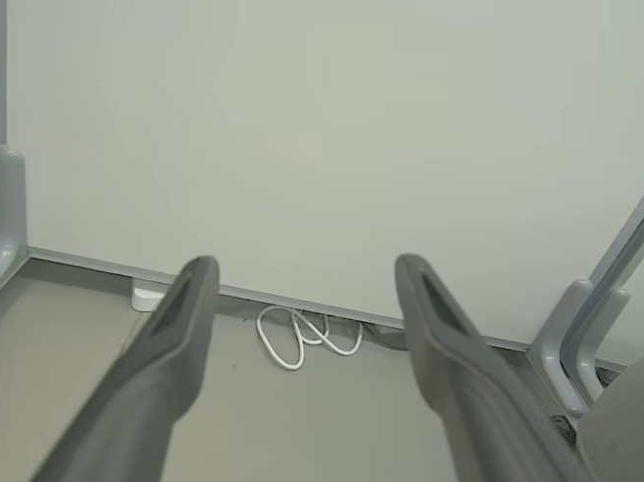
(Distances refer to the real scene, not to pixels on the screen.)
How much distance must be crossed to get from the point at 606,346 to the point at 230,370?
0.729 metres

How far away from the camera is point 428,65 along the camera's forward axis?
64.4cm

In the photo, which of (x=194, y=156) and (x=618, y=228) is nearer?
(x=194, y=156)

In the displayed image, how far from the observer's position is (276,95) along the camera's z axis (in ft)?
2.160

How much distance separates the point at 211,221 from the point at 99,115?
8.76 inches

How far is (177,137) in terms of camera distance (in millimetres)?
684

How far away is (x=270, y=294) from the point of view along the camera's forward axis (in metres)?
0.834

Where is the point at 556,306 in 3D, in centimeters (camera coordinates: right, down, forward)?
(43.1, 12.1, 87.1)

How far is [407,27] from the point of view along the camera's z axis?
2.028 ft

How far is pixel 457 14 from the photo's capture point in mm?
611

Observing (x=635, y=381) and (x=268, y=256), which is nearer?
(x=635, y=381)

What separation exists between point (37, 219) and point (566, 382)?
94.4 centimetres

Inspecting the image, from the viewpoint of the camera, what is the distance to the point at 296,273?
32.03 inches

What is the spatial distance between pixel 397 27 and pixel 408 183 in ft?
0.745

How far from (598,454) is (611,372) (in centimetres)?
40.7

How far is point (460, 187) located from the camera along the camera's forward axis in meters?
0.740

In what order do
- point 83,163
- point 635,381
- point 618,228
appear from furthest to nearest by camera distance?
point 618,228
point 83,163
point 635,381

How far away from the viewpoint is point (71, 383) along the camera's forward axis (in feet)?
2.182

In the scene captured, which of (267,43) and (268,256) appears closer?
(267,43)

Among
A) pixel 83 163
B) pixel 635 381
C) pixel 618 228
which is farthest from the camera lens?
pixel 618 228

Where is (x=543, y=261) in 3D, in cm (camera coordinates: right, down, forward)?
(38.2, 3.6, 81.7)

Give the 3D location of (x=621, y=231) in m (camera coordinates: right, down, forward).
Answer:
(0.502, -0.016, 0.790)

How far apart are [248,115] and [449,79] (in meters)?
0.283
